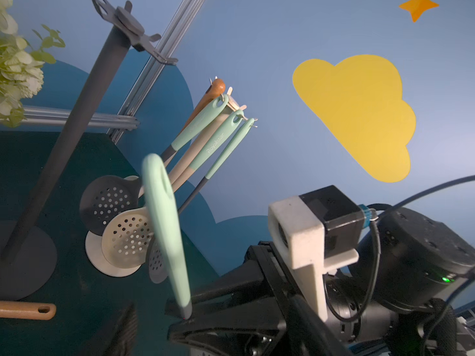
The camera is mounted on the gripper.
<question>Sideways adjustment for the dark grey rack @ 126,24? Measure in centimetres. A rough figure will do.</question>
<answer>left by 7 cm</answer>
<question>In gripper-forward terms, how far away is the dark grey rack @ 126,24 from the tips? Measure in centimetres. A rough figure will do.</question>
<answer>approximately 15 cm</answer>
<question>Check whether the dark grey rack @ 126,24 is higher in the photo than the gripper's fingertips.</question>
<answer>yes</answer>
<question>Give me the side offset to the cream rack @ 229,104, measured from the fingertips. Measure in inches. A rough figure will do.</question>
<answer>right by 1 in</answer>
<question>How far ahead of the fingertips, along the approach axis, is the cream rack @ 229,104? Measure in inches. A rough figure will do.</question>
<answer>approximately 10 in</answer>
